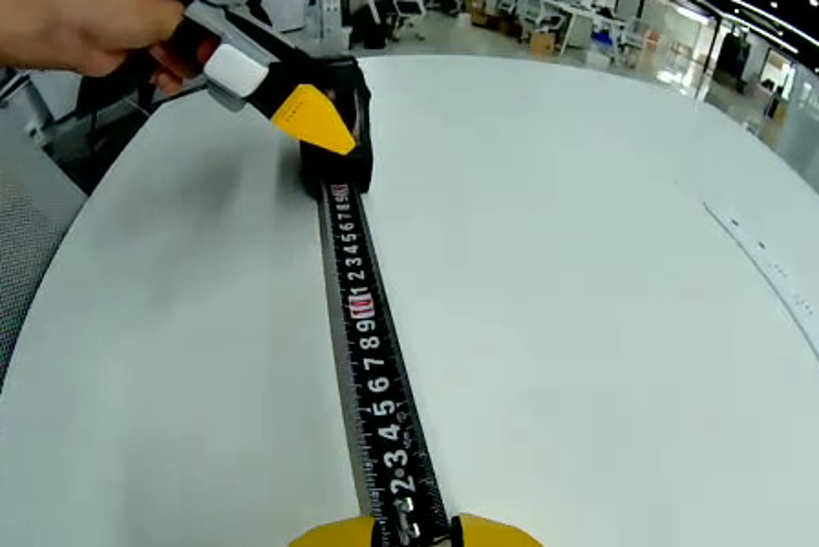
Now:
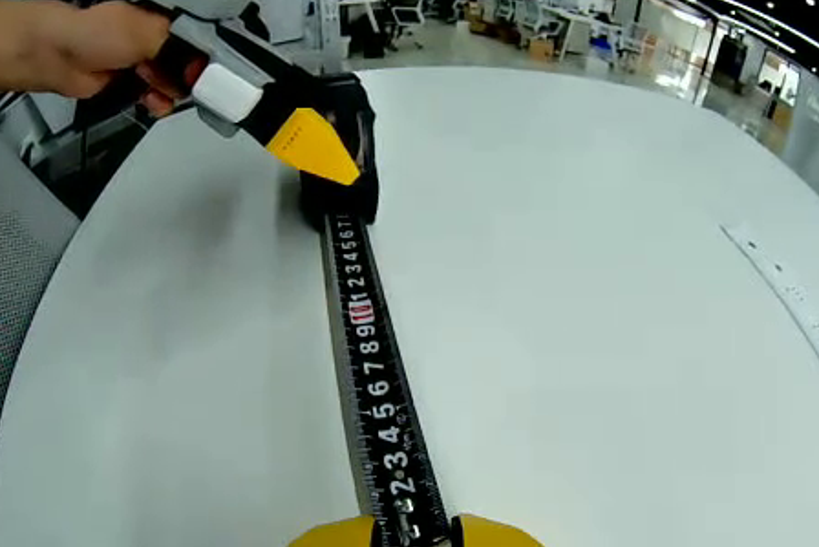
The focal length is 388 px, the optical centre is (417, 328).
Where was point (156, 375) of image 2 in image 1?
[160, 325]
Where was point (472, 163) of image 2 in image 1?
[463, 141]
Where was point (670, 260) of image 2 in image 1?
[650, 231]
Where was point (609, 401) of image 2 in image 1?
[585, 350]
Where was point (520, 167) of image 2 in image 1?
[508, 145]
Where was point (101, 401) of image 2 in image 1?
[107, 351]
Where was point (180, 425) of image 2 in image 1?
[181, 367]
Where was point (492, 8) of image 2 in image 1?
[494, 1]
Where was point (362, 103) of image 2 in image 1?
[359, 81]
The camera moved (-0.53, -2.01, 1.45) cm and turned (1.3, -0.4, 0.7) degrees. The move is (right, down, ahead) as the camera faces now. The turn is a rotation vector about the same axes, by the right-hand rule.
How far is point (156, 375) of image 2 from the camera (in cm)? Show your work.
In image 1: (160, 325)
Lens distortion: too large to triangulate
Estimated depth ≈ 16.3 cm
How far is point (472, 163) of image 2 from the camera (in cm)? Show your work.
In image 1: (463, 141)
Lens distortion: too large to triangulate
Estimated depth ≈ 29.0 cm
